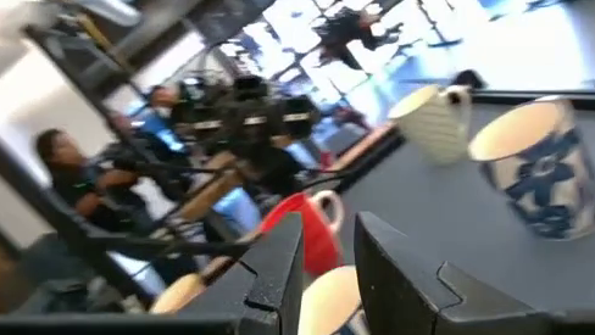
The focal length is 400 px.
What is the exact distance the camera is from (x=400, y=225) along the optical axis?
551mm

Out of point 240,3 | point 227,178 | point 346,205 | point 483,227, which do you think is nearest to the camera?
point 483,227

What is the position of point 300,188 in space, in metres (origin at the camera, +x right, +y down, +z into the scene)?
(0.006, 0.040, 0.771)

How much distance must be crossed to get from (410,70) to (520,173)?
11.255 ft

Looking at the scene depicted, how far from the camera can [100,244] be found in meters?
0.69

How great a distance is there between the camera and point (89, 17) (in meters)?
3.48

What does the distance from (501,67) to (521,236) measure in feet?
10.43

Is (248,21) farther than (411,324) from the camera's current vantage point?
Yes

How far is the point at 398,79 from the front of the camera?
3523 millimetres

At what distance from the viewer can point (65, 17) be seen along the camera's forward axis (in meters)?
3.40

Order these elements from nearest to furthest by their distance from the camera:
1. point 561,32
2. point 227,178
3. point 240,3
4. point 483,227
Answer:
point 483,227, point 227,178, point 561,32, point 240,3

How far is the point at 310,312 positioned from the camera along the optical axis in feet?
1.09

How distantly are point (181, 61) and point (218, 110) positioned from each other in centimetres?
330.4

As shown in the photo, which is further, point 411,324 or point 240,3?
point 240,3

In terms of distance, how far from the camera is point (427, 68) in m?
3.43

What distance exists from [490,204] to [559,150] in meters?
0.16

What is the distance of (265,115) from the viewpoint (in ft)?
1.96

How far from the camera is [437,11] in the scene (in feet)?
11.43

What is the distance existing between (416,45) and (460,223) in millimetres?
3438

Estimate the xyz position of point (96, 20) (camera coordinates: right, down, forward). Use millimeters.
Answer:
(-1778, -1308, 3506)

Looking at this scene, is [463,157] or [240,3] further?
[240,3]

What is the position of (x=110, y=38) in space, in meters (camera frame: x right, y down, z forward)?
(-1.675, -1.157, 3.543)

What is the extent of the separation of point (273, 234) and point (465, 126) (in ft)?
2.14
